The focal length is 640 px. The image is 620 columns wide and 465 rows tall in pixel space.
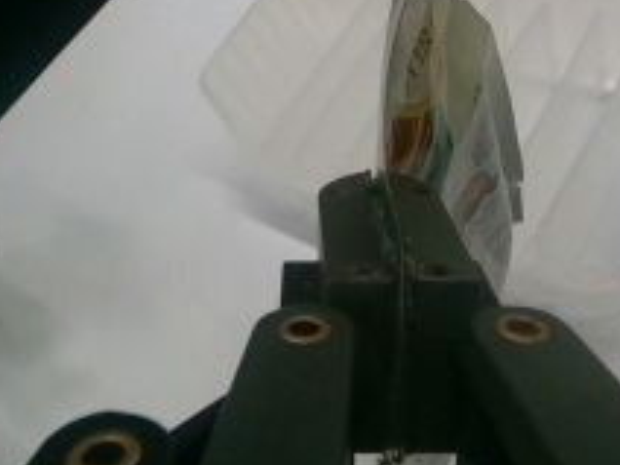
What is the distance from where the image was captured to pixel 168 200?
43.5 centimetres

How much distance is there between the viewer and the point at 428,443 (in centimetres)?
8.2

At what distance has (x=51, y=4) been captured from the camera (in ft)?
3.234

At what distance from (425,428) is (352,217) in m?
0.037

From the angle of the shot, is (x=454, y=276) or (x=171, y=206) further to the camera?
(x=171, y=206)

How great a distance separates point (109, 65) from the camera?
0.543 metres

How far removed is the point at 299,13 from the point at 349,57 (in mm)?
51

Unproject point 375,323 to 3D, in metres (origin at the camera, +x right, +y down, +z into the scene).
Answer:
(0.008, 0.011, 0.082)

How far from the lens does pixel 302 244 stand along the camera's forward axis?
1.220 feet

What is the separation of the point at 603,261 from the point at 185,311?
0.756 ft

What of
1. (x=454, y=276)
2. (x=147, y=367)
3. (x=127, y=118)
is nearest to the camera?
(x=454, y=276)

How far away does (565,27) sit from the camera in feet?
1.034

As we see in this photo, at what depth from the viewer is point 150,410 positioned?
1.177ft

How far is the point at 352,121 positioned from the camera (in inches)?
13.03

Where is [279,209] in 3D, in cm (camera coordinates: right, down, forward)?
(-1.9, -1.5, 39.2)

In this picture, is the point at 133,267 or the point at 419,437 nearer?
the point at 419,437

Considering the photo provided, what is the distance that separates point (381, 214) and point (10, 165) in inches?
19.51
